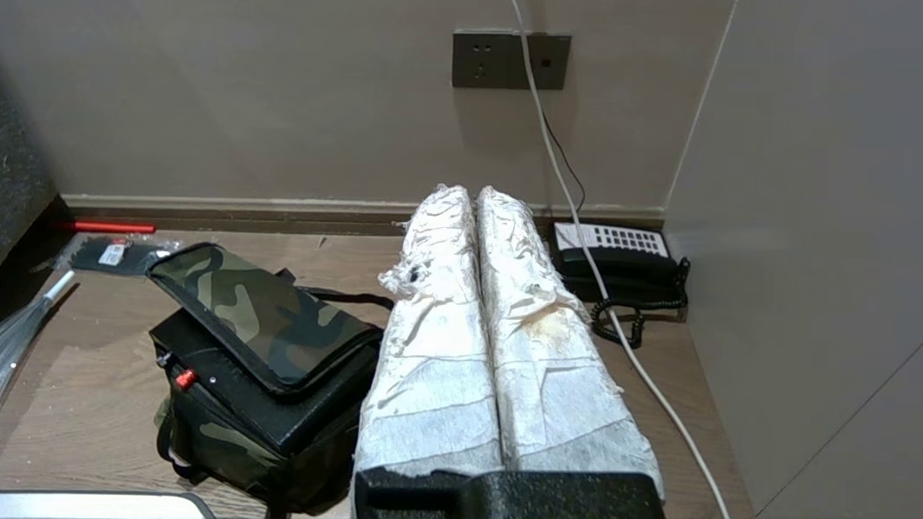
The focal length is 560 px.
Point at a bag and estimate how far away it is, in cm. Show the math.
Position in the image: (267, 355)
Endpoints: (224, 481), (272, 275)
Size in pixels = √((272 − 224)² + (481 − 275)²) = 212 px
True size ≈ 27.7 cm
Depth = focal length × true size / size in pixels = 560 × 27.7 / 212 = 73.2 cm
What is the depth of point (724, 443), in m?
0.789
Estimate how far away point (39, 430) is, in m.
0.813
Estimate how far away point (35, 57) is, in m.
0.885
